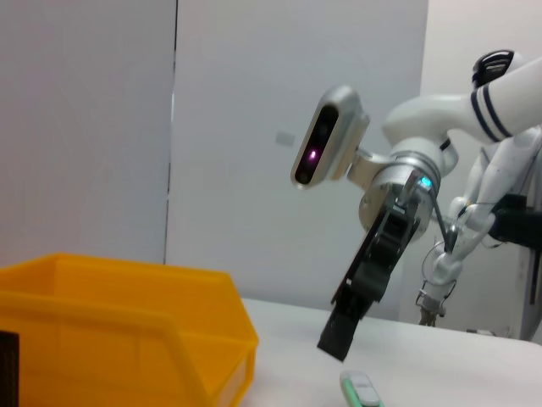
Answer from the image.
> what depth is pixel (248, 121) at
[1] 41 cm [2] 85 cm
[2]
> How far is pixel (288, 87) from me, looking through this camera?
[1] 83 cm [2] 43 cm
[1]
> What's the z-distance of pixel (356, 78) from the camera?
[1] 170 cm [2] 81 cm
[2]
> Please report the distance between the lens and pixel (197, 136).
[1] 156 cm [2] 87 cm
[2]
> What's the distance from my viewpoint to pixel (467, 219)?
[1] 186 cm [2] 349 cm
[1]
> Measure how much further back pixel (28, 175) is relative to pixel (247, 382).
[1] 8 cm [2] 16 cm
[2]
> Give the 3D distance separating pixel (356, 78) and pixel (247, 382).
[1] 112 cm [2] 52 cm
[2]
